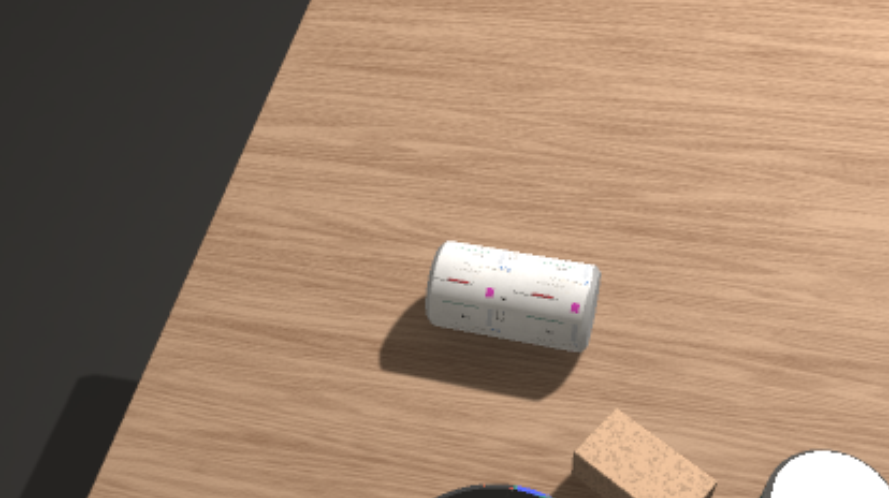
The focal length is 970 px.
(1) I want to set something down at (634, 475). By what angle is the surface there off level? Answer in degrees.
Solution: 0
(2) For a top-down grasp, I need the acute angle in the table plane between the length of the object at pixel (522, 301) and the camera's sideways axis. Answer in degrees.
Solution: 15
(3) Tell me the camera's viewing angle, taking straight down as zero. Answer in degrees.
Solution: 39
